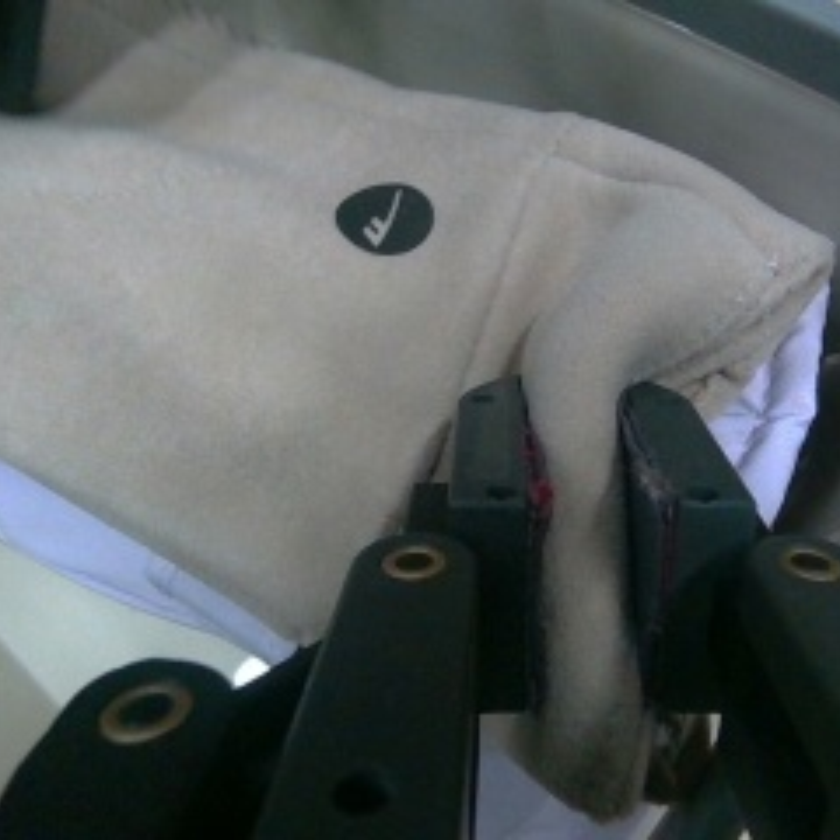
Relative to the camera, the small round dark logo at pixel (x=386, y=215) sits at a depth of 13 cm.
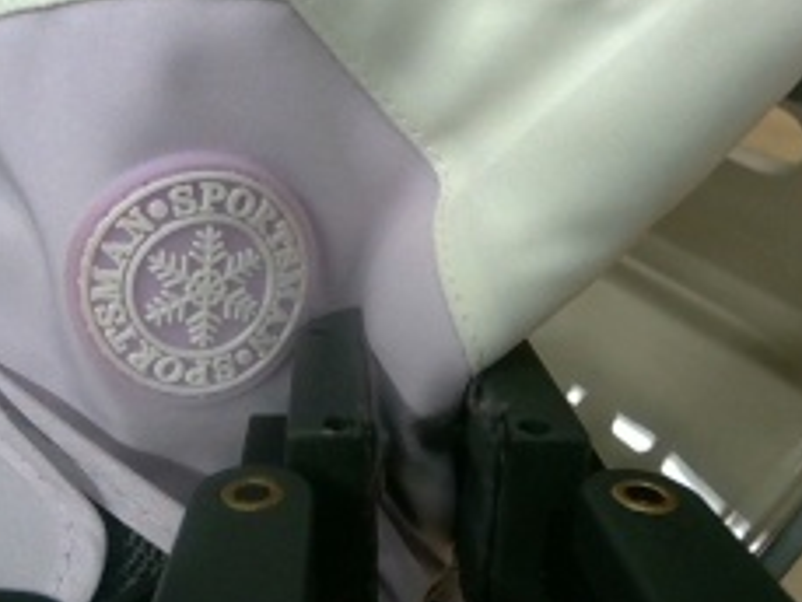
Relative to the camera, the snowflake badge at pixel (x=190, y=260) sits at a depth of 8 cm.
